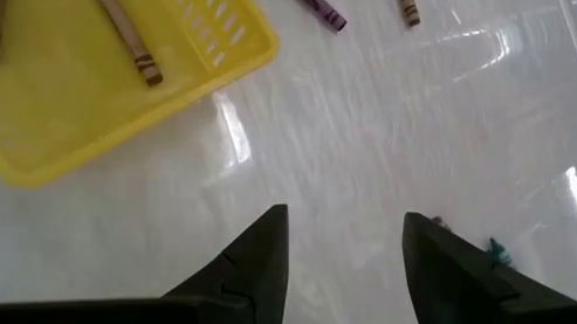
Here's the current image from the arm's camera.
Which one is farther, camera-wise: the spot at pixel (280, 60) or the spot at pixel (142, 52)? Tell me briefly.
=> The spot at pixel (280, 60) lies farther out.
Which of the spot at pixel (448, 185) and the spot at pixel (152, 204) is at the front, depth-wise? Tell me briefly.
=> The spot at pixel (152, 204) is in front.
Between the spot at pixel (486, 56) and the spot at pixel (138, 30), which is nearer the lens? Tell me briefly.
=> Pretty sure it's the spot at pixel (138, 30).
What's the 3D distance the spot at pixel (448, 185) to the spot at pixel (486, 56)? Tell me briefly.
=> Estimated: 5 inches.
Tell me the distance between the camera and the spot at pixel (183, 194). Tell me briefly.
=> Roughly 8 inches from the viewpoint.
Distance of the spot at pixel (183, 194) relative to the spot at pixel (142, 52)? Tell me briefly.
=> Around 3 inches.
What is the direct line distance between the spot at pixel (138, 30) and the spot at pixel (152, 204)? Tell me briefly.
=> About 4 inches.
